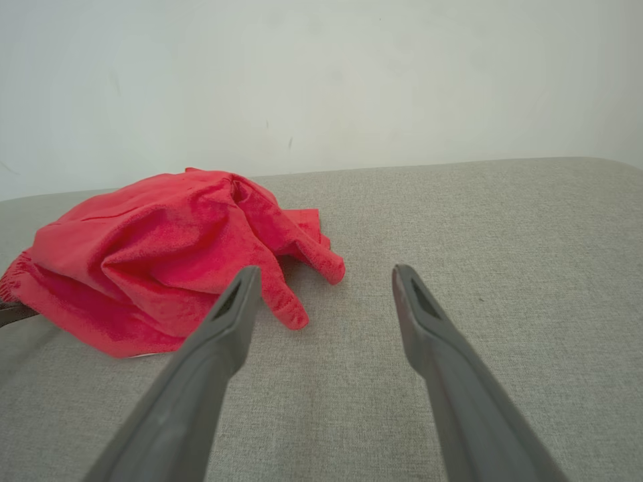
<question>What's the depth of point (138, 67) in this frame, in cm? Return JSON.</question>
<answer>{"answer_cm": 50.6}</answer>
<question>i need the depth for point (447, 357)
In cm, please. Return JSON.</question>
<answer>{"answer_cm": 7.4}</answer>
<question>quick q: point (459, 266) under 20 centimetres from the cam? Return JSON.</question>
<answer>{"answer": false}</answer>
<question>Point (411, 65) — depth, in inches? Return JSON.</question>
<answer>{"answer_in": 18.5}</answer>
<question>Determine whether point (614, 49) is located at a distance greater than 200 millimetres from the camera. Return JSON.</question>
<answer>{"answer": true}</answer>
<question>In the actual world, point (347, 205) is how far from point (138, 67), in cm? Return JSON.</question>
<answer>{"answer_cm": 41.7}</answer>
